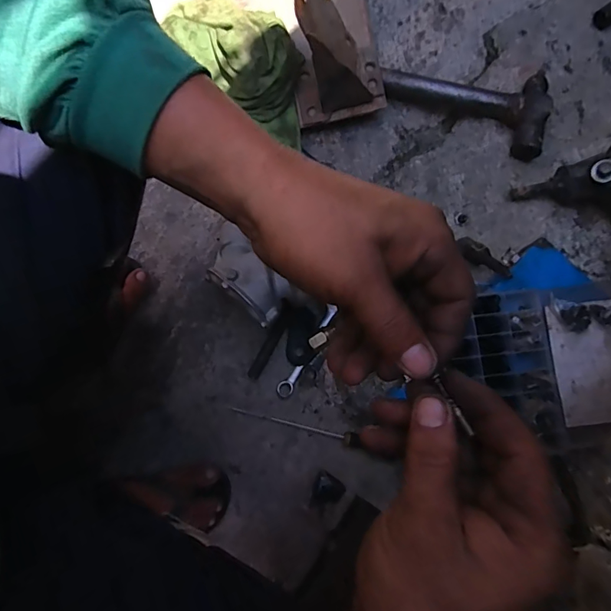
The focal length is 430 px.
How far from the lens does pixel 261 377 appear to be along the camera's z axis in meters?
0.611

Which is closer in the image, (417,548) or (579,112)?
(417,548)

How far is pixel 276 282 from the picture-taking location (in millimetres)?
528

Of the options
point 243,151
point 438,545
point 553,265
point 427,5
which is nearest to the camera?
point 438,545

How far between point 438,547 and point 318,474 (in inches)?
16.81

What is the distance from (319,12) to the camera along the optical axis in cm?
53.7

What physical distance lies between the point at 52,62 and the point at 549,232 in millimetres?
645

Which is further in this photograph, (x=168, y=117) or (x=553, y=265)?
(x=553, y=265)

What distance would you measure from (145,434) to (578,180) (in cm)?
69.2

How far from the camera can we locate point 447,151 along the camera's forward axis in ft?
2.170

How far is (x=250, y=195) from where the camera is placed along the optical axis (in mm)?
200

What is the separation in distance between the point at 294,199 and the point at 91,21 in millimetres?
122

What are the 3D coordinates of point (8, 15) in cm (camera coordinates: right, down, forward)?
(-12.9, -12.7, 18.7)

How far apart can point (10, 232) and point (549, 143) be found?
28.01 inches

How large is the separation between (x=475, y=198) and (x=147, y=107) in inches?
21.44

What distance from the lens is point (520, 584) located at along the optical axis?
0.548 ft

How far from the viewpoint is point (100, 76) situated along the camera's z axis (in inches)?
7.75

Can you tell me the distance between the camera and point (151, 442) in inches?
23.79

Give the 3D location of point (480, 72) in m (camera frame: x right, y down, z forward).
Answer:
(0.289, -0.385, 0.707)

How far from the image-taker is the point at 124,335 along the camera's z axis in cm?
62.5

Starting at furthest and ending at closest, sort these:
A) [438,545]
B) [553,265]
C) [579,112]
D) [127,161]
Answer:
[579,112] → [553,265] → [127,161] → [438,545]

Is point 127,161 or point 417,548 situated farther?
point 127,161

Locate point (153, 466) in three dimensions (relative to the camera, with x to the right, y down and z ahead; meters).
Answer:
(-0.212, 0.225, 0.598)
